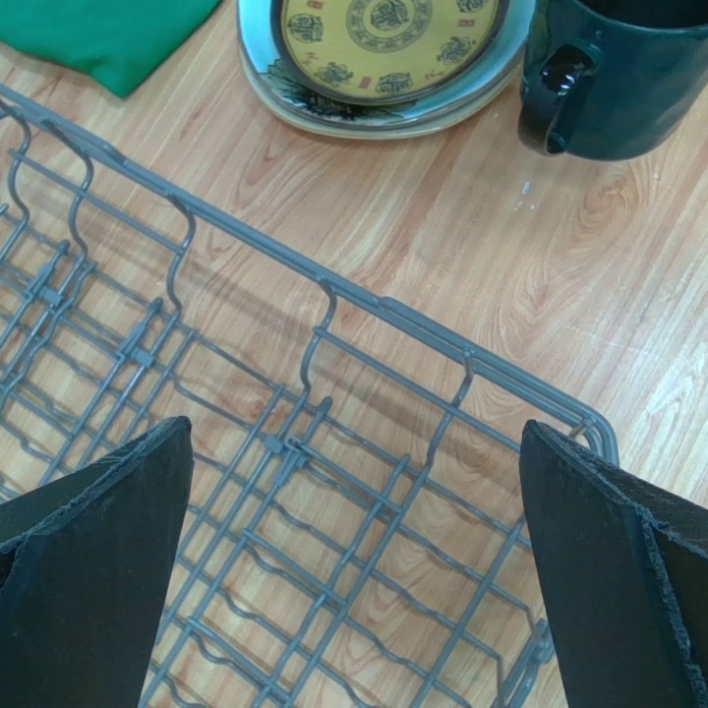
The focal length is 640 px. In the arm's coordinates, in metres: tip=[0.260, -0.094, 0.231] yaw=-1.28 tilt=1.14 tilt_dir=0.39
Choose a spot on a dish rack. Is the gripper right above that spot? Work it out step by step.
Dish rack: at (388, 307)
Spot straight below the gripper: (445, 490)
Offset right in the image ≈ -0.015 m
Offset up in the image ≈ 0.078 m
Image right, in the arm's axes = (cos(yaw), sin(yaw)) = (cos(-1.28), sin(-1.28)) = (0.287, -0.958)
Image up, in the arm's axes = (-sin(yaw), cos(yaw)) = (0.958, 0.287)
Move = offset right × image right + offset up × image up = -0.015 × (0.287, -0.958) + 0.078 × (0.958, 0.287) = (0.070, 0.037) m
Target = tip + move = (0.260, -0.094) + (0.070, 0.037) = (0.330, -0.057) m
Distance to move = √(0.070² + 0.037²) = 0.079 m
Lined up (within 0.02 m)? 0.079 ≥ 0.02, so no
